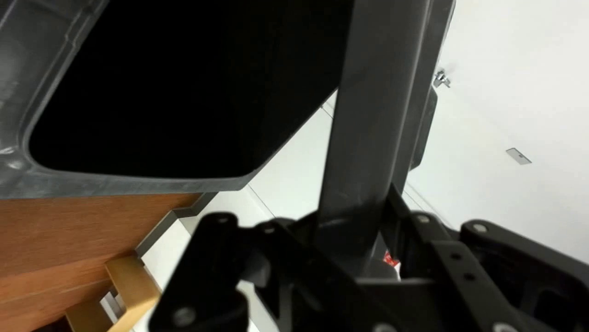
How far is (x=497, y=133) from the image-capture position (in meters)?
1.863

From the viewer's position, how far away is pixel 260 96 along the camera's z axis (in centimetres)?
59.0

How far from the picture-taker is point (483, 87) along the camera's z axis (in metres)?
1.687

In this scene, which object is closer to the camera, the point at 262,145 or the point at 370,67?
the point at 370,67

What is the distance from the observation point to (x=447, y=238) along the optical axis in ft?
0.376

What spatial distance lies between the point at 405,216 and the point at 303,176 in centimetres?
257.2

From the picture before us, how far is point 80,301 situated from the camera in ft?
9.912

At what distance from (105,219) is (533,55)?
2659mm

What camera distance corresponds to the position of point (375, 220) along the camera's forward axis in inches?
5.62

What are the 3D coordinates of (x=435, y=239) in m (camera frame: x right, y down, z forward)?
(0.046, 0.024, 0.112)

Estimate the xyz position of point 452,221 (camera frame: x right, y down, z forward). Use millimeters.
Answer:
(1023, 354, 2219)

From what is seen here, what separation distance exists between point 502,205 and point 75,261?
116.50 inches

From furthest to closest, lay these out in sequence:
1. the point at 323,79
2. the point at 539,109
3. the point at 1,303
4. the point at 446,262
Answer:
the point at 1,303
the point at 539,109
the point at 323,79
the point at 446,262

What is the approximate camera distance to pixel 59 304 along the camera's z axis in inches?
110.12

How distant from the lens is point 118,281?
2.772 meters

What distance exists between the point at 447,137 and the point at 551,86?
29.97 inches

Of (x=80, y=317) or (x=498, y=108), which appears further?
(x=80, y=317)

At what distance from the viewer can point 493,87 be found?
1.649 metres

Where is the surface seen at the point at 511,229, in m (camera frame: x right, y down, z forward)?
(1.313, 0.381, 2.067)

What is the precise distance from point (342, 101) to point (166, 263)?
10.252 feet

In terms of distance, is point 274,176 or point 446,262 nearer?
point 446,262

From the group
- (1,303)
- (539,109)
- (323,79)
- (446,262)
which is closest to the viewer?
(446,262)

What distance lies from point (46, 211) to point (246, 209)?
139.6 cm
